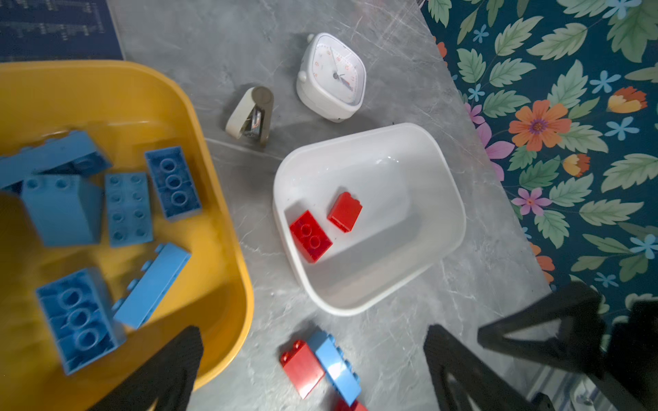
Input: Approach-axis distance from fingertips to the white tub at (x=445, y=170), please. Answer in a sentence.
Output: The forward offset of the white tub from the gripper's fingertips along the tool axis is 23.7 centimeters.
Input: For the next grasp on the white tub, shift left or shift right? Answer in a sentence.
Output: The white tub lies to the gripper's right.
